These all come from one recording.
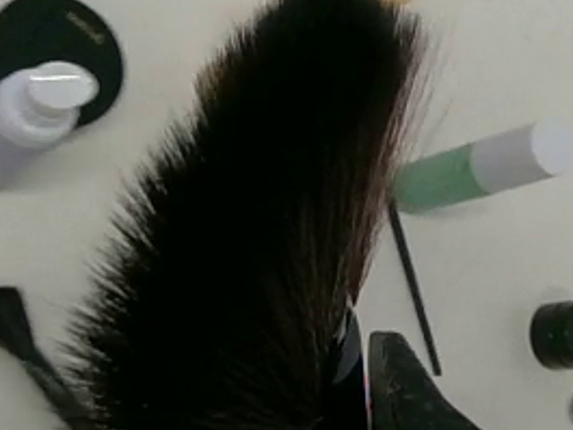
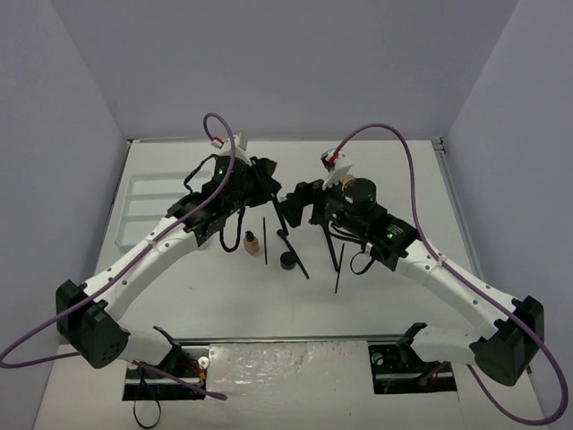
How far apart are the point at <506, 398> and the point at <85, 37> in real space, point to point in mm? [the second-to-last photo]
Roughly 330 millimetres
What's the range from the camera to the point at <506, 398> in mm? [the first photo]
Roughly 524 millimetres
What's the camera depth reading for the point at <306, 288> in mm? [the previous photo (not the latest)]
Roughly 103 millimetres
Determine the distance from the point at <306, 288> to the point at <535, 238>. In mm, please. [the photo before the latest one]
Roughly 487 millimetres
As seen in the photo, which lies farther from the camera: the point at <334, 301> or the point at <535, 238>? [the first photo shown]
The point at <535, 238>
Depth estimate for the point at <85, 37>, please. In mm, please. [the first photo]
Roughly 389 millimetres
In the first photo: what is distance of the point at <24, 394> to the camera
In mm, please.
Roughly 375 millimetres
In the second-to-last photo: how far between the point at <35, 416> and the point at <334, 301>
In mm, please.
Roughly 303 millimetres
